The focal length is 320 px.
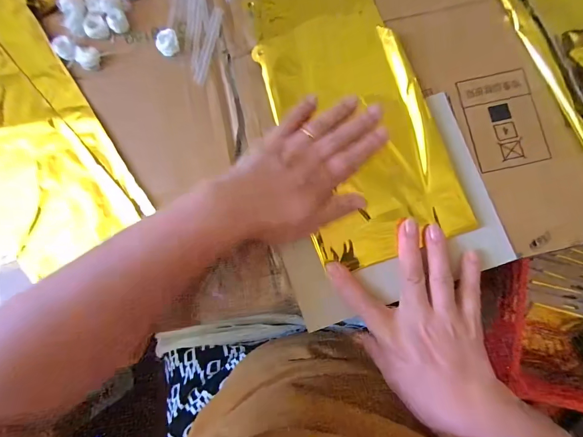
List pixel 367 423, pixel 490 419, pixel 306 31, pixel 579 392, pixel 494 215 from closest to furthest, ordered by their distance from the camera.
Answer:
pixel 490 419
pixel 367 423
pixel 494 215
pixel 306 31
pixel 579 392

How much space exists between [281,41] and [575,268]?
63.6 centimetres

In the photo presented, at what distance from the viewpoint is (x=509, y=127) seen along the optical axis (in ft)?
0.958

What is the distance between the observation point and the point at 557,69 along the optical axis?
29.3cm

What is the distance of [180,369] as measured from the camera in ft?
1.508

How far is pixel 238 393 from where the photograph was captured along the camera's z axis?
34.9 centimetres

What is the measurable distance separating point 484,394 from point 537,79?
0.924 feet

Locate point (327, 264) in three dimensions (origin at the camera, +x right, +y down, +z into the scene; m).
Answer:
(0.032, 0.041, 0.281)

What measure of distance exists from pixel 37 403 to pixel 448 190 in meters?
0.329

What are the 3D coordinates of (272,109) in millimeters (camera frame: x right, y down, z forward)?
(-18, -104, 300)

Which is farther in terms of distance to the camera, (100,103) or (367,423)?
(100,103)

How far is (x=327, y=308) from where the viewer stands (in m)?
0.275

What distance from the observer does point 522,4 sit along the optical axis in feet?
0.991

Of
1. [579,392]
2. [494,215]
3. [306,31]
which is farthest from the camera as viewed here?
[579,392]

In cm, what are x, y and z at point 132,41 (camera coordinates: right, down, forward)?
(-16.3, -18.2, 32.4)

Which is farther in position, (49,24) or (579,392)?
(579,392)

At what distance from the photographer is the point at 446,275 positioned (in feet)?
0.866

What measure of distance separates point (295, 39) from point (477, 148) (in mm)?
202

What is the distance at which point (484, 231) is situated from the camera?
279 millimetres

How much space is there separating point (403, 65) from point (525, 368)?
0.683 meters

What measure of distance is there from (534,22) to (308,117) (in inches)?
9.31

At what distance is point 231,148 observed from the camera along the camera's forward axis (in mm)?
298

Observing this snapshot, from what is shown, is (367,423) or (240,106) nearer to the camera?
(367,423)
